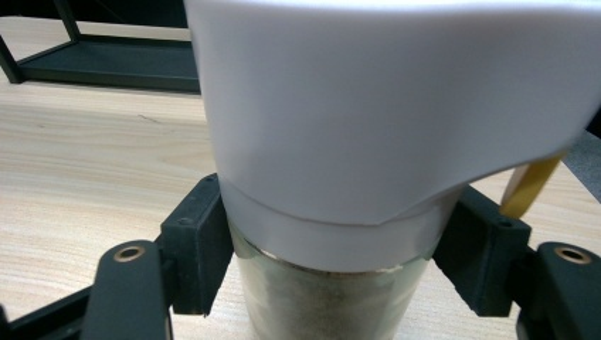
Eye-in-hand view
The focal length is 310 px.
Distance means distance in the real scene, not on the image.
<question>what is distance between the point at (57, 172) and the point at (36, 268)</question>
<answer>Best guess: 9.2 centimetres.</answer>
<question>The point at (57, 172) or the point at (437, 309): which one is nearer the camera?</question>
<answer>Looks like the point at (437, 309).</answer>
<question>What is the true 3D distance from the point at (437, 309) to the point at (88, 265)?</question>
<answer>The distance is about 19.0 centimetres.</answer>
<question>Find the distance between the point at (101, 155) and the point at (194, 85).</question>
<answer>~13.2 centimetres</answer>
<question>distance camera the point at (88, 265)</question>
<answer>I'd say 16.7 centimetres.</answer>
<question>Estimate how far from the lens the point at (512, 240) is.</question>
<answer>Estimated at 6.7 centimetres.</answer>
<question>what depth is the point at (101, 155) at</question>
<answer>Somewhere near 24.8 centimetres.</answer>
